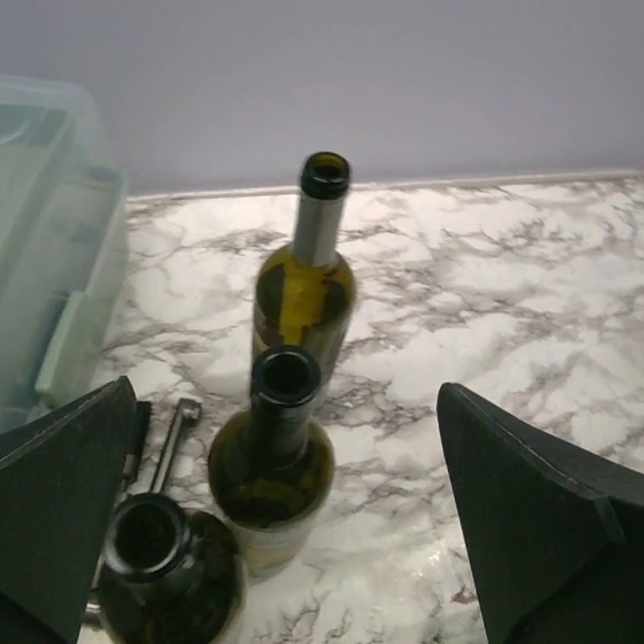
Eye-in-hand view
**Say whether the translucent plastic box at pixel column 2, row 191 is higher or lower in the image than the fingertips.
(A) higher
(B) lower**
A

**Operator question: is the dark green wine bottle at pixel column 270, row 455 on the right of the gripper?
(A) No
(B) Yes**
A

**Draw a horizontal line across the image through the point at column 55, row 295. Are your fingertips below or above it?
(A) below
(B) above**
A

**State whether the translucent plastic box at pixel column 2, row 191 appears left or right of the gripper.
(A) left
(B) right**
A

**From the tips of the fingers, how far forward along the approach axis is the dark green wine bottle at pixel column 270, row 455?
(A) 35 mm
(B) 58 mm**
A

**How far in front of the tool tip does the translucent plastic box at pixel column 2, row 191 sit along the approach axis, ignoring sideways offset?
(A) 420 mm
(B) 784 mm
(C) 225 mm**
C

